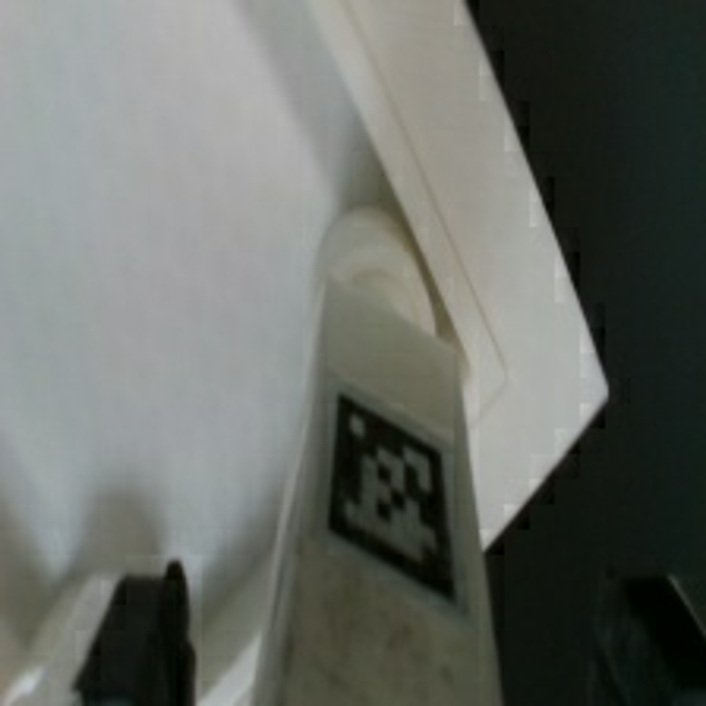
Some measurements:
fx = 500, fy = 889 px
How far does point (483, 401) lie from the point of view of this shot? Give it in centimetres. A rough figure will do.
13
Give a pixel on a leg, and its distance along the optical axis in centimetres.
(395, 474), 8 centimeters
